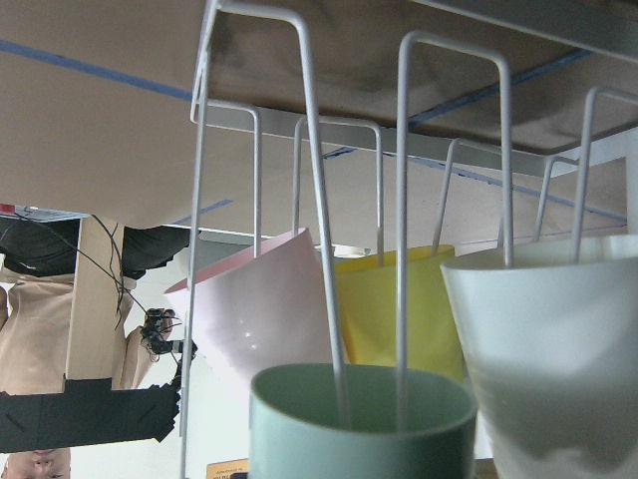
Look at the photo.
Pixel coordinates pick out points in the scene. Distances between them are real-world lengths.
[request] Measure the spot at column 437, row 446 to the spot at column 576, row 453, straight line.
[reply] 4.8 cm
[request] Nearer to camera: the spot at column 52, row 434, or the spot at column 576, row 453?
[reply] the spot at column 576, row 453
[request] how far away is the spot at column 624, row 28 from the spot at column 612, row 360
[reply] 10.9 cm
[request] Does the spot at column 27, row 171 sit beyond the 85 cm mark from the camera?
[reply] no
